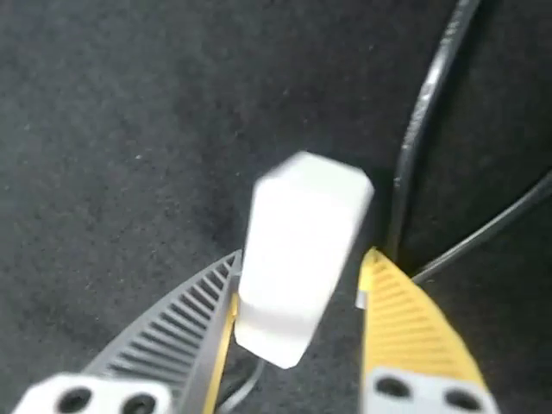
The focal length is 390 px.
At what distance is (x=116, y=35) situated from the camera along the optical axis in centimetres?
9.9

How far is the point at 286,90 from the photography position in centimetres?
9.8

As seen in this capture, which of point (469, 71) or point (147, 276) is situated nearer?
point (469, 71)

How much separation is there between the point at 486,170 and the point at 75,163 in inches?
4.28

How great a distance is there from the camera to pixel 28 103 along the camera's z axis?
10.7 cm

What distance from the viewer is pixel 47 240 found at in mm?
118

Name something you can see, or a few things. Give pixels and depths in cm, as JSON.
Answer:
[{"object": "white socket block", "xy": [302, 228], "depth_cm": 8.9}]

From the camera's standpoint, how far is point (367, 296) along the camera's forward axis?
101 mm

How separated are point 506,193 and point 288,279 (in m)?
0.059

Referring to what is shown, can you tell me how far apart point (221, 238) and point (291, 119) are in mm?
39

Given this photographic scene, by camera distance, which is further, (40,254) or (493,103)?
(40,254)

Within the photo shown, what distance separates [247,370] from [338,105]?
84 millimetres

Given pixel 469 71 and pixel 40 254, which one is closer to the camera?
pixel 469 71

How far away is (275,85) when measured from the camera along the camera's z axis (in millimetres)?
98

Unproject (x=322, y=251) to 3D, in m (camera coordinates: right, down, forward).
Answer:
(0.013, 0.011, 0.089)

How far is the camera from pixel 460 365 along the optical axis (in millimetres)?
80

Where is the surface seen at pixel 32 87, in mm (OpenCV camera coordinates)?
(-63, -31, 105)

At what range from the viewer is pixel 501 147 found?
9.6cm
